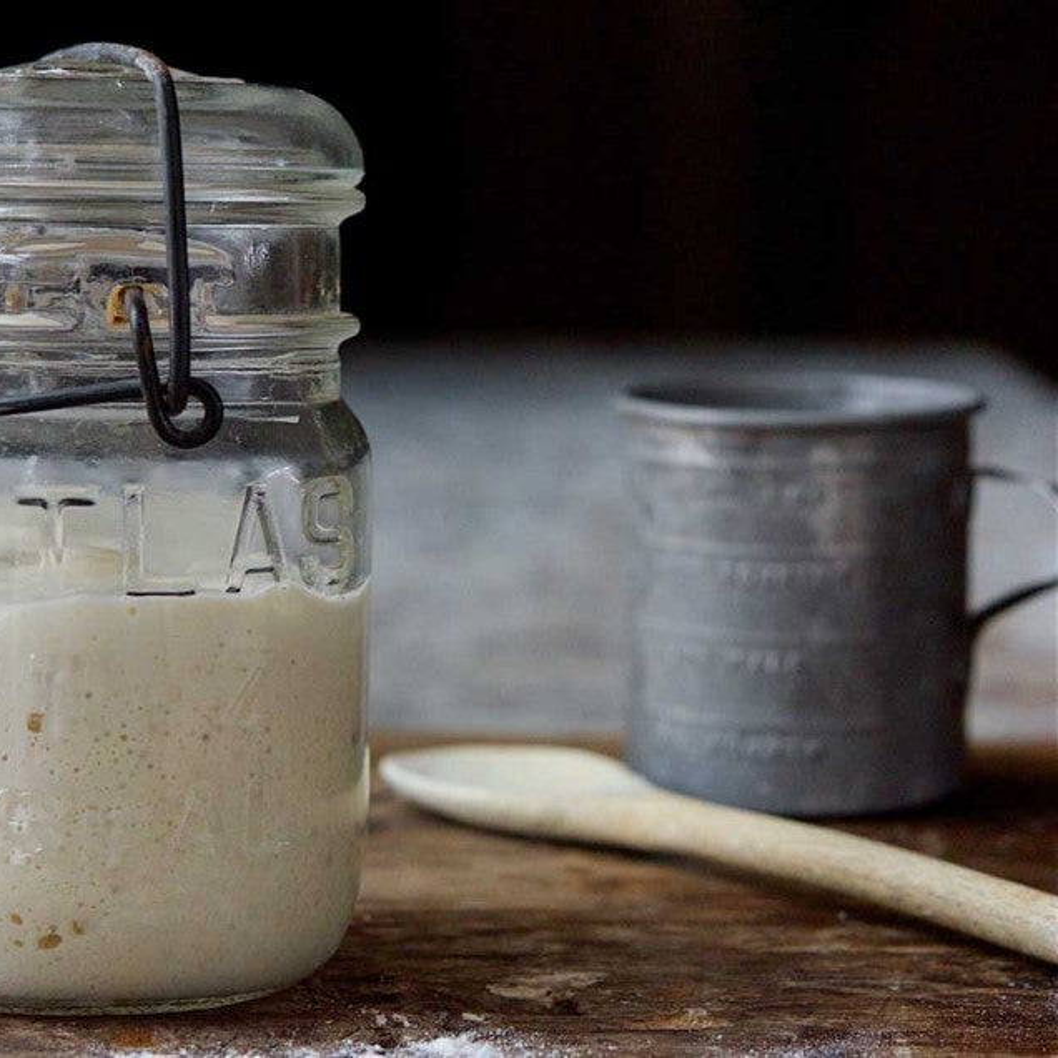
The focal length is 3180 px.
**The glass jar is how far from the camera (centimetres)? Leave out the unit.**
52.7

